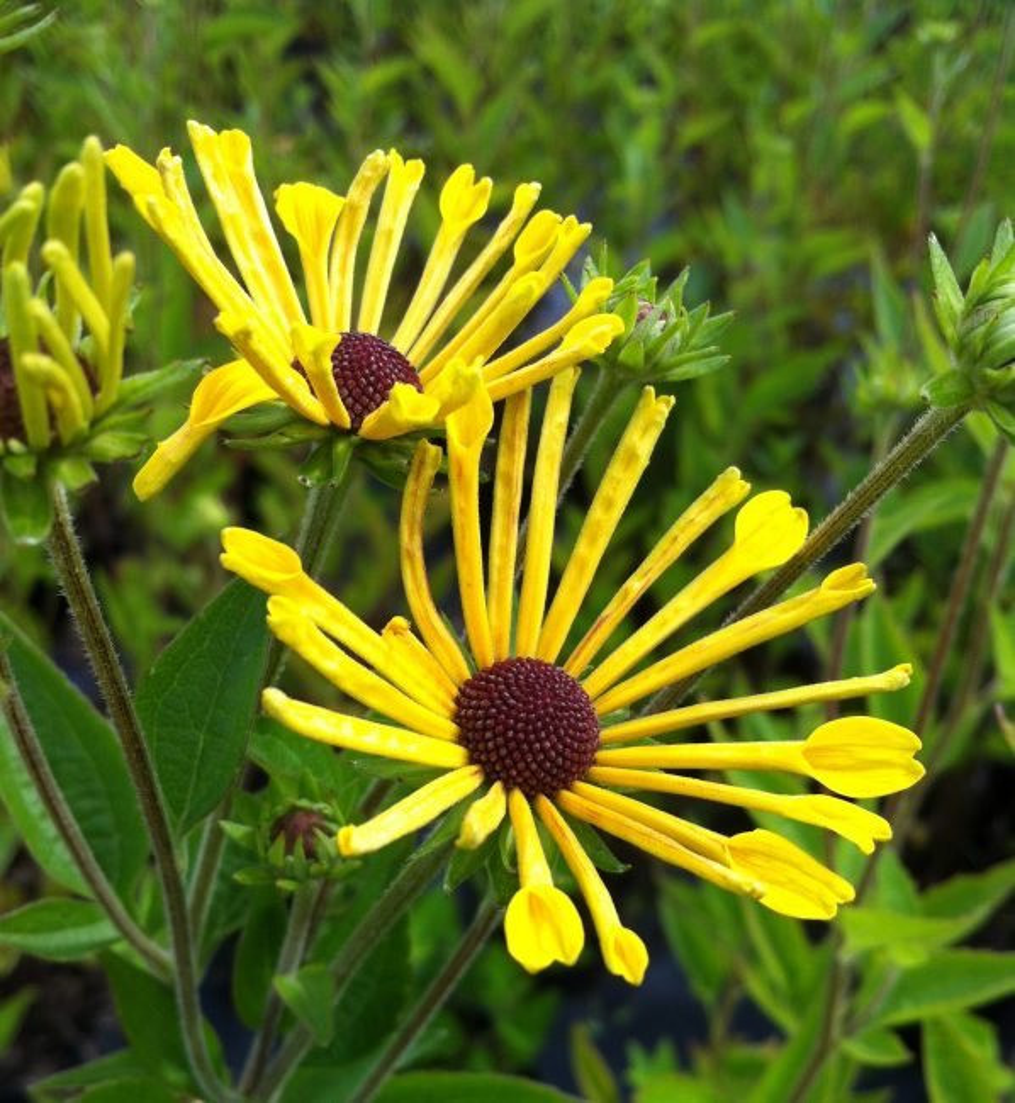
To fit around the flower center disc at column 528, row 725, the fingers should spread 1.5 cm.
The physical width of the yellow rudbeckia flower at column 579, row 691 comes out to 7.3 cm.
The real-world distance between the green stalk at column 835, row 525 and the flower center disc at column 528, row 725 is approximately 4.0 cm.
The hairy green stem at column 275, row 659 and the yellow rudbeckia flower at column 579, row 691 sit about 3.3 cm from each other.
The breadth of the green stalk at column 835, row 525 is about 0.3 cm.
